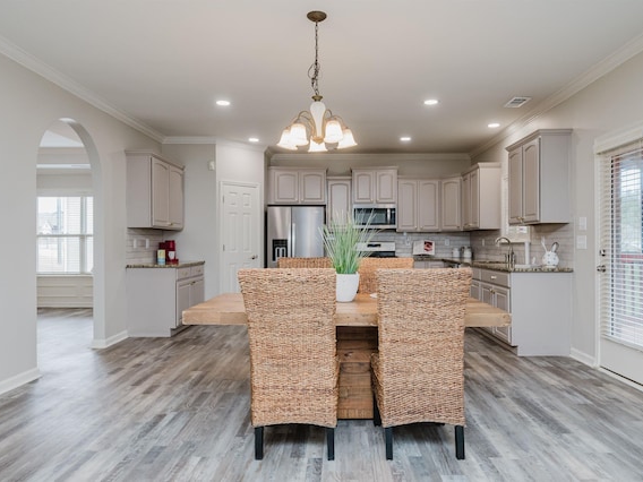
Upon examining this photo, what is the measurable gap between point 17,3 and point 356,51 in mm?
2298

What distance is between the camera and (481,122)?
18.5 feet

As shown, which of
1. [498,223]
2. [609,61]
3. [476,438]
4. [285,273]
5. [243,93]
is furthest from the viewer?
[498,223]

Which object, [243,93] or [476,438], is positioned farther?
[243,93]

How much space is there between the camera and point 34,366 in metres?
3.66

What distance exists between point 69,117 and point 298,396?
11.8ft

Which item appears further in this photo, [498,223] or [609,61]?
[498,223]

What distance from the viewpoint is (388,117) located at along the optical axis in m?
5.35

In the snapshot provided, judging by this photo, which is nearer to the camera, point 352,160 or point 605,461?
point 605,461

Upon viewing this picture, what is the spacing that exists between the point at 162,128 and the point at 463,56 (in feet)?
12.8

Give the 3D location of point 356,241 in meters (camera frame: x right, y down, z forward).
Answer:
(0.22, 0.00, 2.81)

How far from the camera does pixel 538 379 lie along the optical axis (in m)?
3.62

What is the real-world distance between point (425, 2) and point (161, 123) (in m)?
3.87

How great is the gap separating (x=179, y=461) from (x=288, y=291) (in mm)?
1059

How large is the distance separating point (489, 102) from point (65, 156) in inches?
248

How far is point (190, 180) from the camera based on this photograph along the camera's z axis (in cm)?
635

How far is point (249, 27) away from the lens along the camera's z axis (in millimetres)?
3124

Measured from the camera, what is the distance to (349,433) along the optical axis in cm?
259

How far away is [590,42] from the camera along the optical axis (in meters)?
3.37

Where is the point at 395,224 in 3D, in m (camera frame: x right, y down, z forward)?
(1.20, -0.27, 7.25)

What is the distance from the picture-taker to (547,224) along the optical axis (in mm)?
4778

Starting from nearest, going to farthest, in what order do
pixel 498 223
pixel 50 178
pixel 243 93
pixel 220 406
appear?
1. pixel 220 406
2. pixel 243 93
3. pixel 498 223
4. pixel 50 178

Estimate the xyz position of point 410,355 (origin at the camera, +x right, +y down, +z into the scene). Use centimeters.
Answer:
(43, 56, 219)
